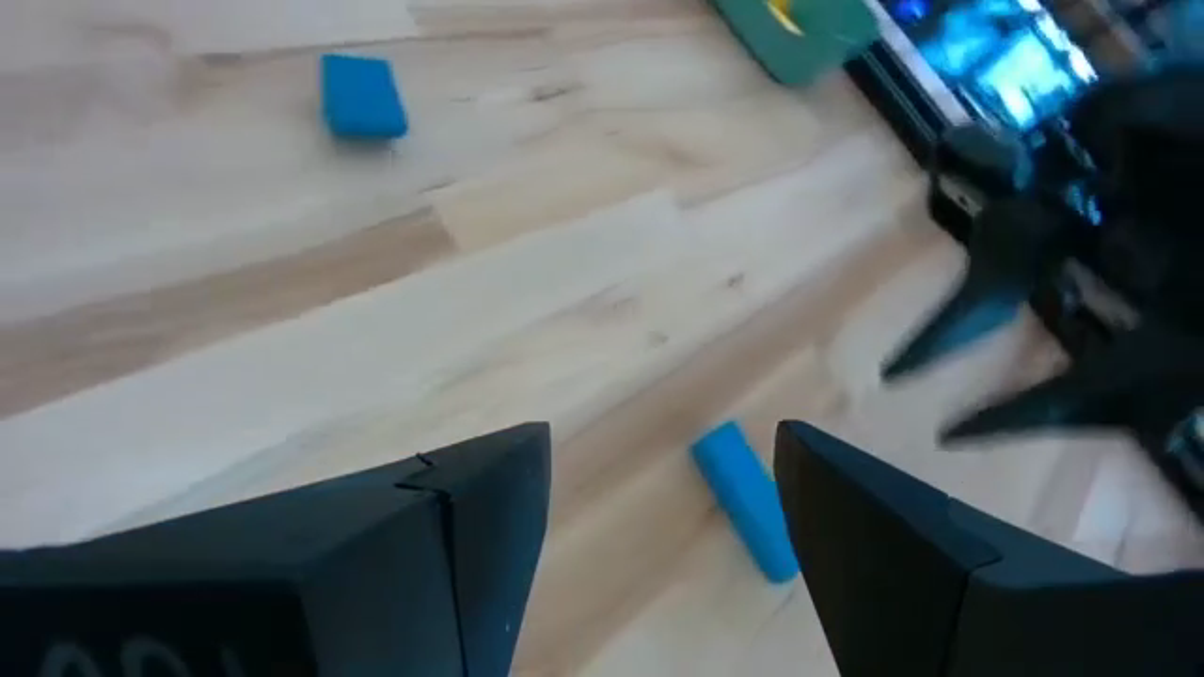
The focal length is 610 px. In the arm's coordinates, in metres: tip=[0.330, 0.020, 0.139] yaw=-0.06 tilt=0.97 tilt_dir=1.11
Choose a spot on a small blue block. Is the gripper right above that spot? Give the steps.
Small blue block: at (362, 100)
Spot straight below the gripper: (431, 571)
Error right in the picture ~ -0.067 m
Error up in the picture ~ 0.194 m
Picture right, in the arm's axes = (cos(yaw), sin(yaw)) = (cos(-0.06), sin(-0.06)) = (0.998, -0.060)
Picture up, in the arm's axes = (-sin(yaw), cos(yaw)) = (0.060, 0.998)
Move = error right * picture right + error up * picture up = -0.067 * (0.998, -0.060) + 0.194 * (0.060, 0.998) = (-0.055, 0.198) m
Target = tip + move = (0.330, 0.020) + (-0.055, 0.198) = (0.275, 0.218) m
Length of the move = sqrt((-0.055)**2 + 0.198**2) = 0.205 m
Lined up (within 0.02 m)? 0.205 >= 0.02, so no
